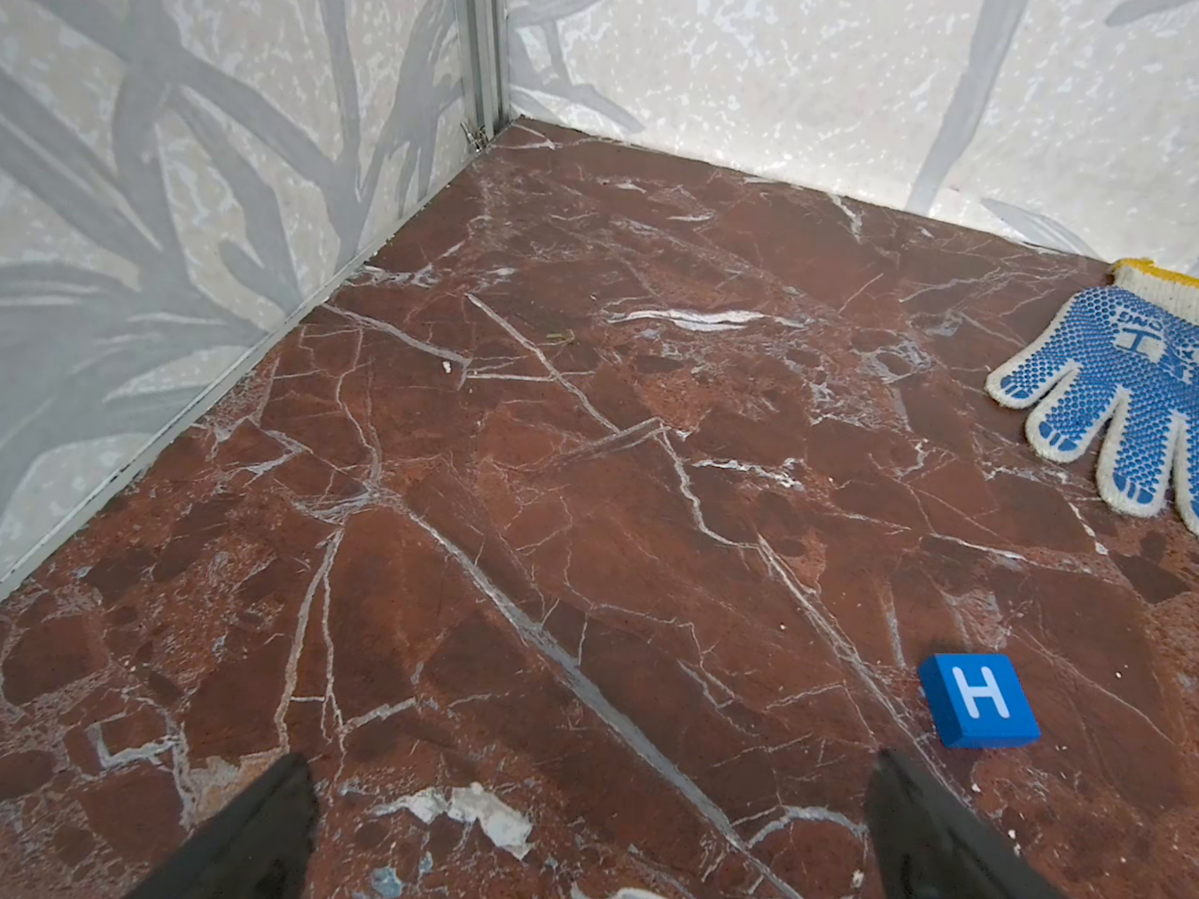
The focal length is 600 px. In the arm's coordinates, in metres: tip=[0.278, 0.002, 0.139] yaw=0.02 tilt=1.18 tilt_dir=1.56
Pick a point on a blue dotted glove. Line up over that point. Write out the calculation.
Blue dotted glove: at (1141, 361)
Going straight down, the gripper lands at: (555, 897)
Gap right in the image: about 0.348 m
Gap up in the image: about 0.242 m
Image right, in the arm's axes = (cos(yaw), sin(yaw)) = (cos(0.02), sin(0.02)) = (1.000, 0.020)
Image up, in the arm's axes = (-sin(yaw), cos(yaw)) = (-0.020, 1.000)
Move = gap right * image right + gap up * image up = 0.348 * (1.000, 0.020) + 0.242 * (-0.020, 1.000) = (0.343, 0.249) m
Goal = tip + move = (0.278, 0.002) + (0.343, 0.249) = (0.621, 0.251) m
Distance to move = sqrt(0.343^2 + 0.249^2) = 0.424 m
Lined up to begin with (within 0.02 m)? 0.424 >= 0.02, so no
